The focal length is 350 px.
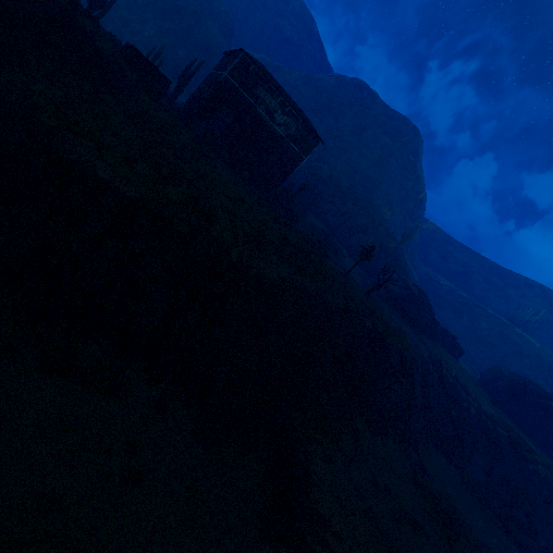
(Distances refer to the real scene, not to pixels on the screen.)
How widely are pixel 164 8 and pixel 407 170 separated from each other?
4871cm

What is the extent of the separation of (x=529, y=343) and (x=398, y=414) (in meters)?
52.8

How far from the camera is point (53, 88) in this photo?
1498cm

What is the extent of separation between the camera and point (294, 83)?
66980mm

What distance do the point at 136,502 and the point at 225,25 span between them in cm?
7576

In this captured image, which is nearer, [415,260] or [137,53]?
[137,53]

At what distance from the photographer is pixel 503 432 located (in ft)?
102

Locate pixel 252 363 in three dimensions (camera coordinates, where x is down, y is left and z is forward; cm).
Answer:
(394, 111, 1650)

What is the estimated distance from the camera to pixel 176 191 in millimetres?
16189

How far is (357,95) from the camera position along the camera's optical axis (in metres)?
68.8

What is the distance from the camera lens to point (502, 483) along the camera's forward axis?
27.2m

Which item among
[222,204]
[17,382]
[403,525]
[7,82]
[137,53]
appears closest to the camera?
[17,382]

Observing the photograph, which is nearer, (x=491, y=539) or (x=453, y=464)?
(x=491, y=539)

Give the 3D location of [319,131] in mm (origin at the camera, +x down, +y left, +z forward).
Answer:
(-25459, -7554, 58784)

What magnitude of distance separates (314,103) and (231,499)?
64730 mm

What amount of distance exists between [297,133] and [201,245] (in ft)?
62.4

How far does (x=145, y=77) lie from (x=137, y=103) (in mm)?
3547

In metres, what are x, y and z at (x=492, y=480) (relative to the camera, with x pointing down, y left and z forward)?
(15.35, -16.42, 27.32)

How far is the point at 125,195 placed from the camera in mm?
14076

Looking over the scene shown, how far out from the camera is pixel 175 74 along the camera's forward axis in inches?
1857

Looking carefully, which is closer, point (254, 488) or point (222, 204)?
point (254, 488)

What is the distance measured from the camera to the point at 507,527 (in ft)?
82.4

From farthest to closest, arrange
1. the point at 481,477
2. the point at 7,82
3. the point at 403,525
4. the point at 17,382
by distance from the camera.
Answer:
the point at 481,477 > the point at 403,525 > the point at 7,82 > the point at 17,382
